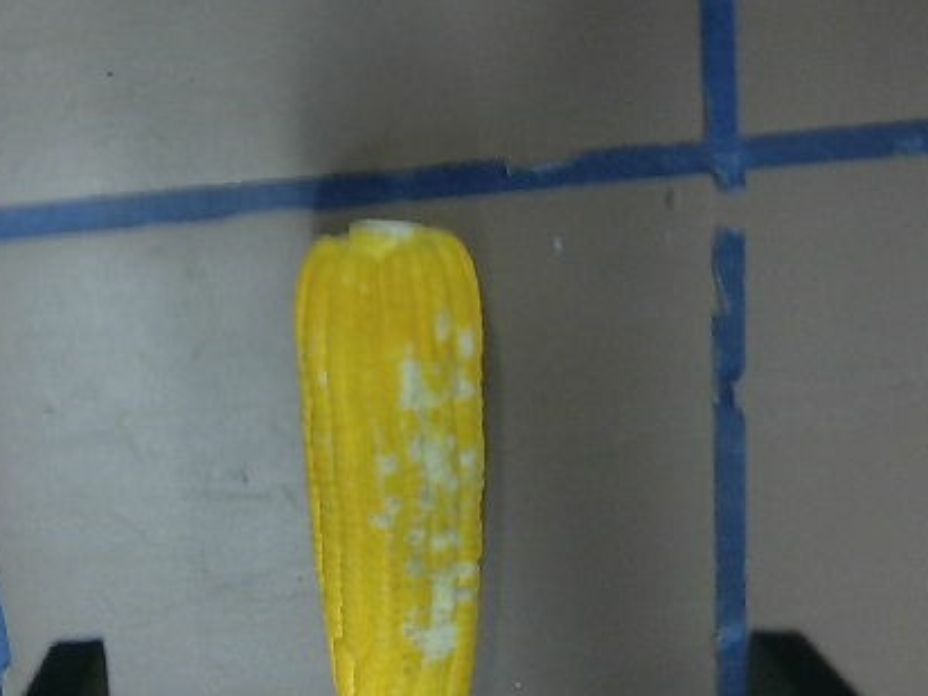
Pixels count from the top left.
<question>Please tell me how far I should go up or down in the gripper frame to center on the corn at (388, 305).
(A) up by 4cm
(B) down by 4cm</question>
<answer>A</answer>
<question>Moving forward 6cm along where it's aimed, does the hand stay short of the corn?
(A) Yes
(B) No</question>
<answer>A</answer>
